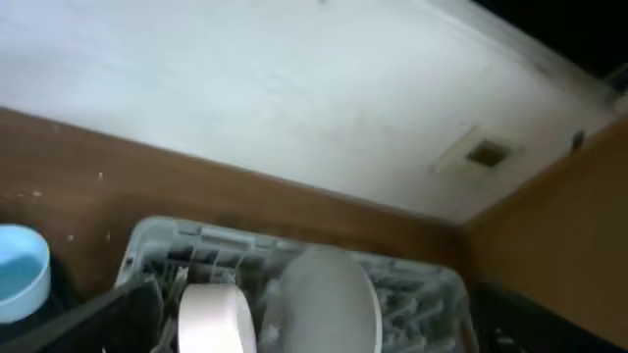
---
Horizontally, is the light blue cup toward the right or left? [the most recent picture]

Left.

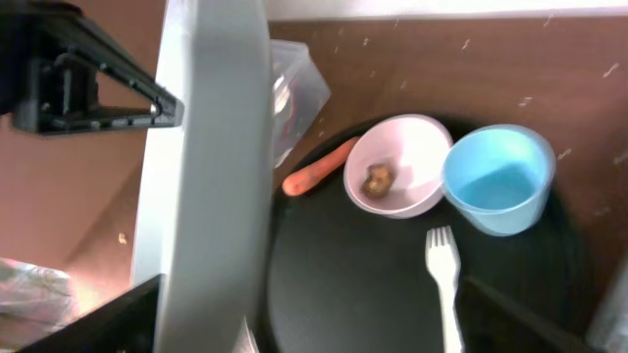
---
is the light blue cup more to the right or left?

Right.

